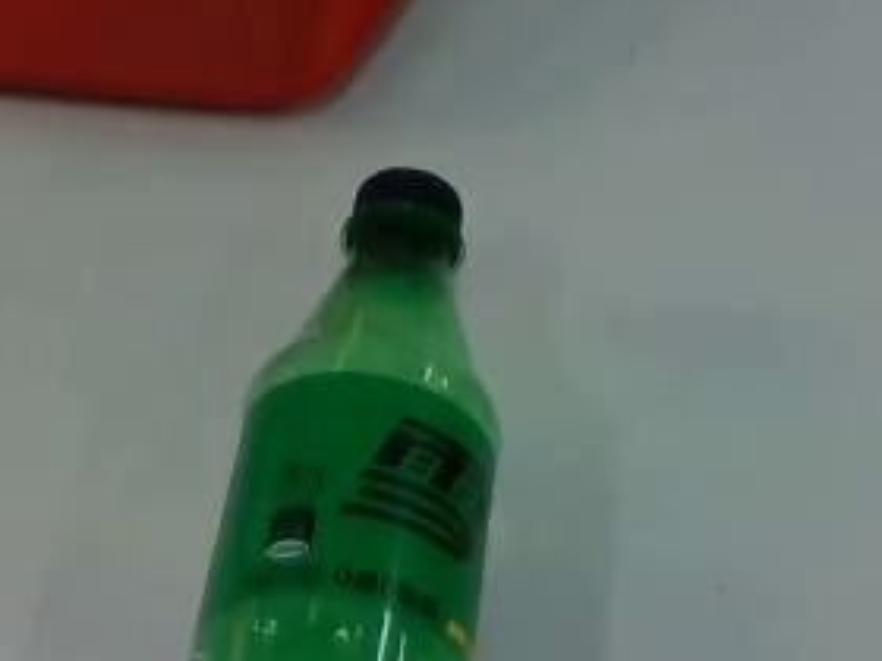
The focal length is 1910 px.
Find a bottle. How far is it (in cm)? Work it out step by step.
Position in the image: (344, 583)
Endpoints: (204, 604), (473, 632)
Span in pixels = √((473 - 204)² + (632 - 604)²) = 270 px
Actual span ≈ 5.7 cm
Distance = focal length · actual span / span in pixels = 1910 · 5.7 / 270 = 40.3 cm
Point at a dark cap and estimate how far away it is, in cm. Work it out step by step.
Position in the image: (407, 209)
Endpoints: (354, 205), (460, 219)
Span in pixels = √((460 - 354)² + (219 - 205)²) = 107 px
Actual span ≈ 2.7 cm
Distance = focal length · actual span / span in pixels = 1910 · 2.7 / 107 = 48.2 cm
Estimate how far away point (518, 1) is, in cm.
60.4
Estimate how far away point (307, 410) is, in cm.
42.4
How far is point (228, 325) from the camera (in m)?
0.517
